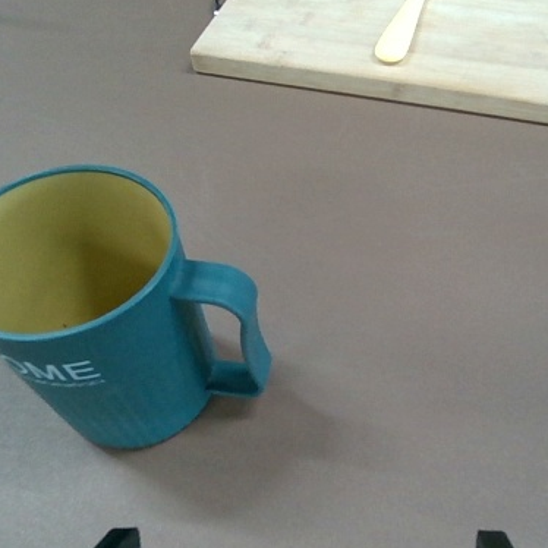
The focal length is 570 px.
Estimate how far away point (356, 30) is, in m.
0.422
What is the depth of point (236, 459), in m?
0.258
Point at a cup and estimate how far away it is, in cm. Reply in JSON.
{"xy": [68, 270], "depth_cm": 25.4}
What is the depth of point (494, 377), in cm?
28.0
